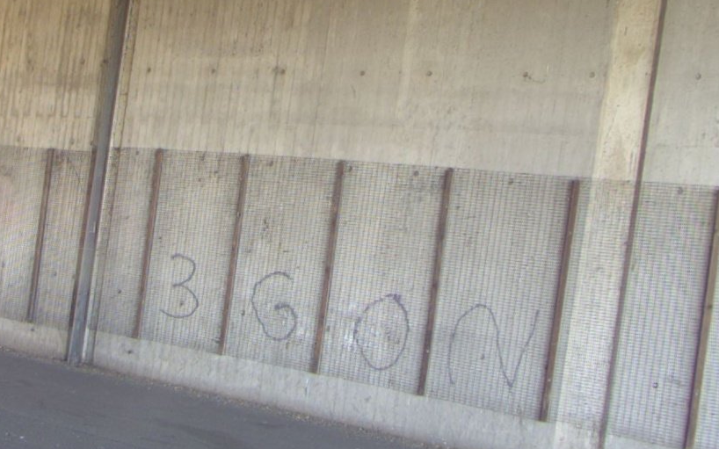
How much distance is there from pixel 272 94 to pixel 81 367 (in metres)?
3.59

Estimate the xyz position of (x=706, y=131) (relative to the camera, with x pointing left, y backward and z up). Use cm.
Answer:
(-266, -755, 69)

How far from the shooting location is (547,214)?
7896 millimetres

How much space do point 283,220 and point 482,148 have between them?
2.01 m

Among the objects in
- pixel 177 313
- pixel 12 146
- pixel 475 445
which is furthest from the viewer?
pixel 12 146

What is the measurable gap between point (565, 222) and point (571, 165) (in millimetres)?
469

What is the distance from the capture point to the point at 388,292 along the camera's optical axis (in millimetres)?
8298

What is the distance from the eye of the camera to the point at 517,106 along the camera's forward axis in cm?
809

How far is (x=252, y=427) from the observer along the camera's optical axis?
24.9 feet

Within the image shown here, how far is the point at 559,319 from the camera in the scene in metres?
7.70

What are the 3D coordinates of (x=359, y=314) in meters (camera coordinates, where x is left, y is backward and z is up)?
(0.02, -8.35, -0.82)

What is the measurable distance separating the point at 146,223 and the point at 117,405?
232cm

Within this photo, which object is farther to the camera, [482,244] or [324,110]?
[324,110]

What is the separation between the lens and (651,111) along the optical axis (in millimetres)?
7755

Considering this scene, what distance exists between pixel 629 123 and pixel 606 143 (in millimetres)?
231

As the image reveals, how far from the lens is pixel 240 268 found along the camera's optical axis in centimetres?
883

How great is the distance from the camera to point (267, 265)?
8.79 m

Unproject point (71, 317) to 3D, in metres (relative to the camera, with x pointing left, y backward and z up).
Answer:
(3.27, -9.49, -1.01)

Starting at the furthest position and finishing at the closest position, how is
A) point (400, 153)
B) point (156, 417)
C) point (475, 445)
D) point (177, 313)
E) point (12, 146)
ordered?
point (12, 146)
point (177, 313)
point (400, 153)
point (475, 445)
point (156, 417)

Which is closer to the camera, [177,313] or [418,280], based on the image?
[418,280]

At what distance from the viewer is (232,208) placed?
8.94m

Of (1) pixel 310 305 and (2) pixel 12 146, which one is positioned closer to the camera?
(1) pixel 310 305

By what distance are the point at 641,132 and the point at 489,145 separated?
3.94ft
